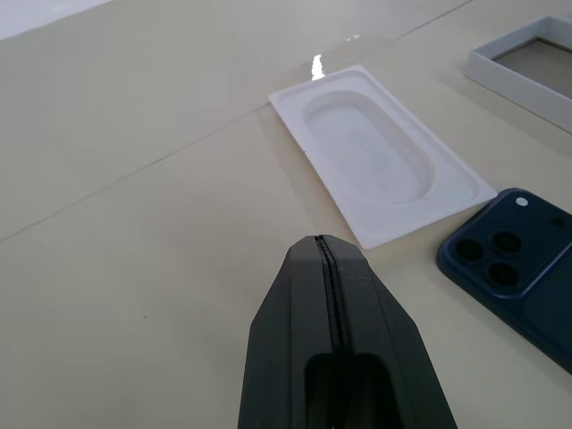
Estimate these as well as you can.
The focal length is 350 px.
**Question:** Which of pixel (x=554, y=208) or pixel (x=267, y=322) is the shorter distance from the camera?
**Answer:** Pixel (x=267, y=322).

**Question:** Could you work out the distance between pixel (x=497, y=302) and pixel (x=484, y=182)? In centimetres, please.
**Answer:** Approx. 7.7 cm.

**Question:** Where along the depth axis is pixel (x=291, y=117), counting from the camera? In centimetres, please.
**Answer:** Approx. 26.4 cm.

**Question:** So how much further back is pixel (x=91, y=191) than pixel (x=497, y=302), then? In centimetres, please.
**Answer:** Approx. 8.4 cm.

